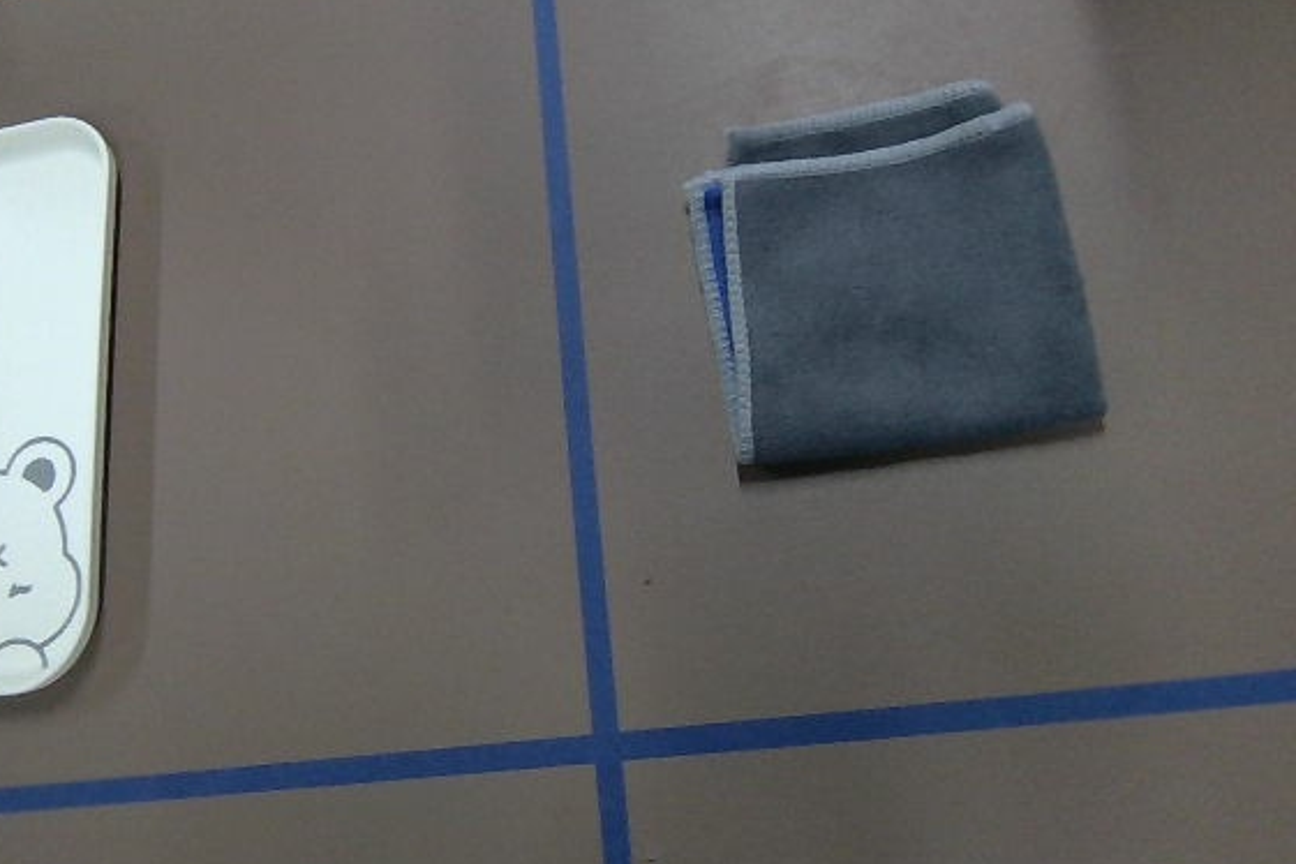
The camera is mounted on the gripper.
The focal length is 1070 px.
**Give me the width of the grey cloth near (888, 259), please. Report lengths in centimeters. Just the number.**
12.6

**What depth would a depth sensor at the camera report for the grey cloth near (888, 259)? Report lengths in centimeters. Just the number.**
38.9

